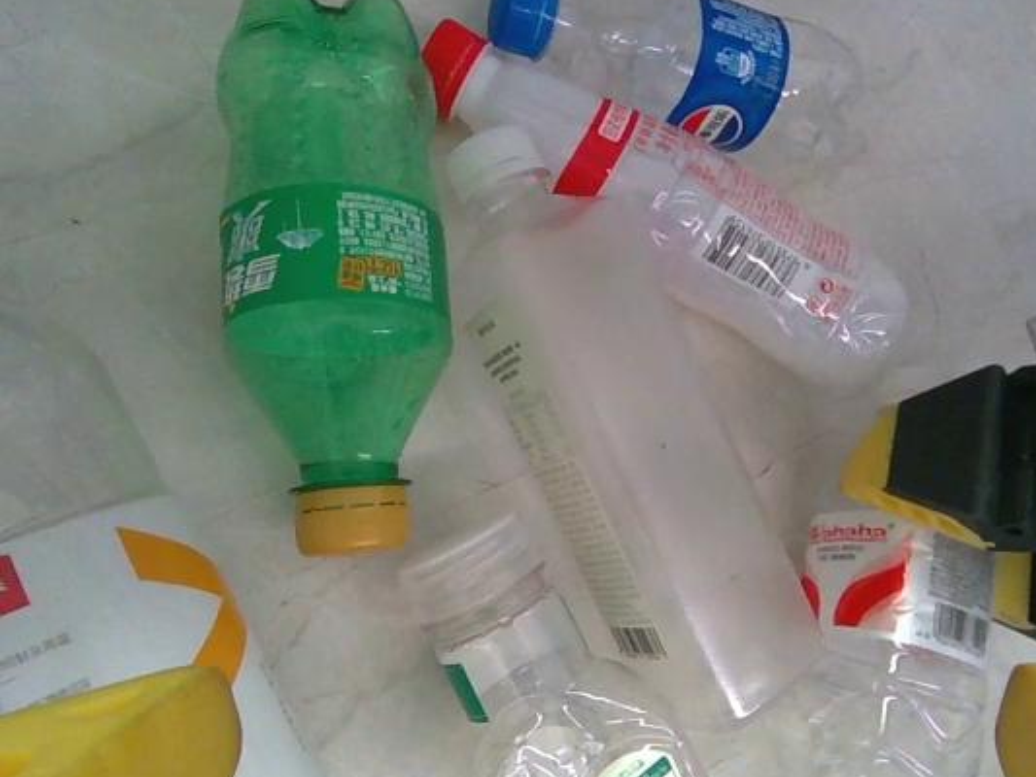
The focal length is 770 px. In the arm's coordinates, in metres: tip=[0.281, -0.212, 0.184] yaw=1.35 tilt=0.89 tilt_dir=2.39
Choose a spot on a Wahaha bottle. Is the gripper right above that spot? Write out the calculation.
Wahaha bottle: pixel (770, 272)
Spot straight below the gripper: (323, 671)
Gap right in the picture ≈ 0.133 m
Gap up in the picture ≈ 0.138 m
Picture right, in the arm's axes = (cos(yaw), sin(yaw)) = (cos(1.35), sin(1.35)) = (0.219, 0.976)
Picture up, in the arm's axes = (-sin(yaw), cos(yaw)) = (-0.976, 0.219)
Move = gap right × picture right + gap up × picture up = 0.133 × (0.219, 0.976) + 0.138 × (-0.976, 0.219) = (-0.106, 0.160) m
Goal = tip + move = (0.281, -0.212) + (-0.106, 0.160) = (0.175, -0.052) m
Distance to move = √((-0.106)² + 0.160²) = 0.192 m
Lined up (within 0.02 m)? 0.192 ≥ 0.02, so no
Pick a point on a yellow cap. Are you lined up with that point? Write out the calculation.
Yellow cap: pixel (346, 519)
Spot straight below the gripper: (323, 671)
Gap right in the picture ≈ -0.007 m (measured in the arm's xy plane; from this camera angle, the point appears right of the landing spot)
Gap up in the picture ≈ 0.039 m
Picture right, in the arm's axes = (cos(yaw), sin(yaw)) = (cos(1.35), sin(1.35)) = (0.219, 0.976)
Picture up, in the arm's axes = (-sin(yaw), cos(yaw)) = (-0.976, 0.219)
Move = gap right × picture right + gap up × picture up = -0.007 × (0.219, 0.976) + 0.039 × (-0.976, 0.219) = (-0.040, 0.002) m
Goal = tip + move = (0.281, -0.212) + (-0.040, 0.002) = (0.241, -0.210) m
Distance to move = √((-0.040)² + 0.002²) = 0.040 m
Lined up (within 0.02 m)? 0.040 ≥ 0.02, so no
